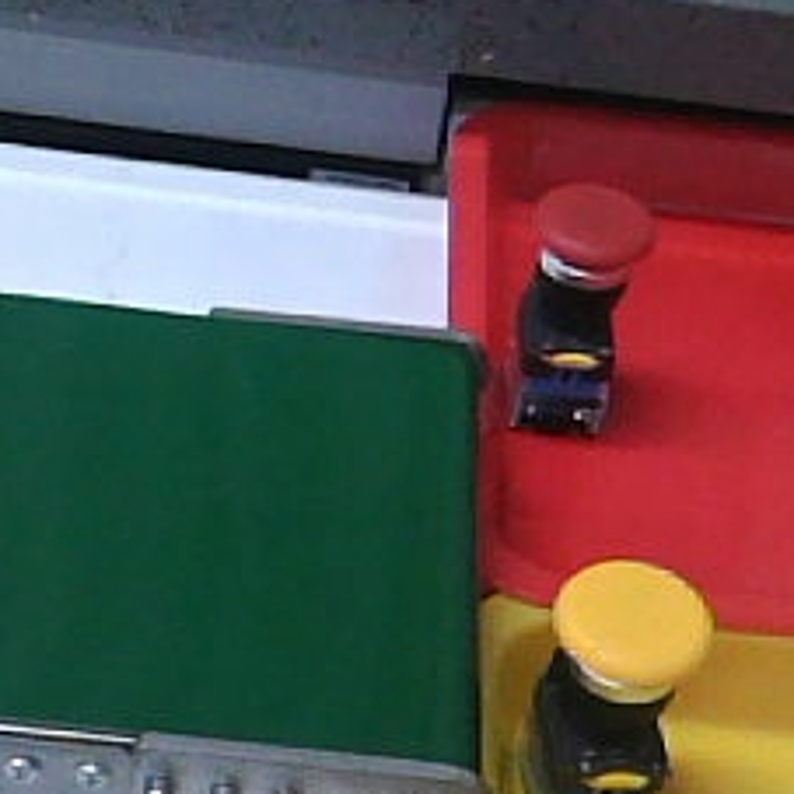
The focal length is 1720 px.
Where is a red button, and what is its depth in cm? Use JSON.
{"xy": [592, 225], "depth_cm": 51.8}
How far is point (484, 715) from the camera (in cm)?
40.7
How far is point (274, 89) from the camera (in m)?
0.635
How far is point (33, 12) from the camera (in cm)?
60.5
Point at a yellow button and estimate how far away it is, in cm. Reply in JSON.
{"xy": [631, 627], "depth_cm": 40.7}
